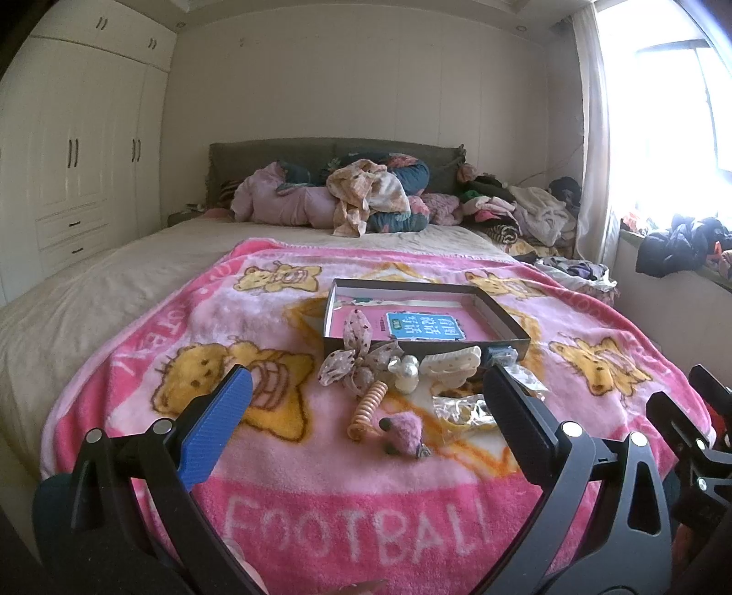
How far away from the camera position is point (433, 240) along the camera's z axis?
1.254m

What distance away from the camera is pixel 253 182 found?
173.2 cm

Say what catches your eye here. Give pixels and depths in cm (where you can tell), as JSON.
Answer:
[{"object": "pink fuzzy clip", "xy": [404, 433], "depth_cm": 22.5}, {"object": "shallow dark box", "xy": [507, 318], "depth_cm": 43.9}, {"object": "orange spiral hair tie", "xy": [368, 410]}, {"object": "dotted fabric bow", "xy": [355, 355], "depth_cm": 32.3}, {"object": "pink bear-print blanket", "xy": [320, 517], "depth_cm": 16.5}, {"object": "pearl clip", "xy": [404, 373], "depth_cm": 30.2}]

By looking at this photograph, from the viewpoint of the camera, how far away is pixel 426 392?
30.7cm

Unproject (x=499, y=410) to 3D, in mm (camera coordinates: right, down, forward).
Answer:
(50, 45, 90)

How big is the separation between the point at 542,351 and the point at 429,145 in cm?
220.4

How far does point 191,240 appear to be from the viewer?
1.083 m

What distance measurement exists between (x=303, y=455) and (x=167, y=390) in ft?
0.627

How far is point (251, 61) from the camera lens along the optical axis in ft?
5.927

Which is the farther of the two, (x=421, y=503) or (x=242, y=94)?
(x=242, y=94)

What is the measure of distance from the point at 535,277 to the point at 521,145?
6.868ft

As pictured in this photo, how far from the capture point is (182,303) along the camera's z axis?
460 millimetres

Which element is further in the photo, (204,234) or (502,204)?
(502,204)

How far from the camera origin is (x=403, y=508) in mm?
176

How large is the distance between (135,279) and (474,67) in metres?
2.911

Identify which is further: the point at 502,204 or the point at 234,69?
the point at 234,69

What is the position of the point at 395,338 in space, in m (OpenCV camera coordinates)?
(0.046, 0.072, 0.422)

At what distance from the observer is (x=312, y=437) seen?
0.239m
